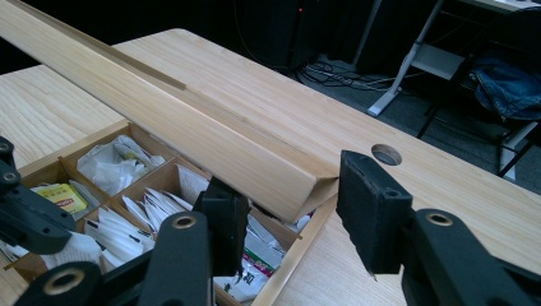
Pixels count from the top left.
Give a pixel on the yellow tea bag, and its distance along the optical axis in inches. x=58, y=194, 9.0 inches
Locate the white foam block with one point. not in this picture
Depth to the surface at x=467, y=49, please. about 70.9 inches
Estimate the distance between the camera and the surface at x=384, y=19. about 77.2 inches
